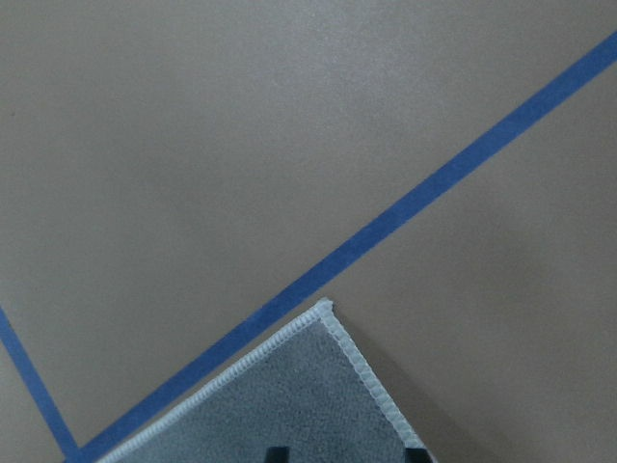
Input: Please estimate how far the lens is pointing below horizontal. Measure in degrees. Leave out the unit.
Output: 75
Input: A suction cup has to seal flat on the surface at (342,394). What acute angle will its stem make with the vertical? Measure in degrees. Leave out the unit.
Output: 1
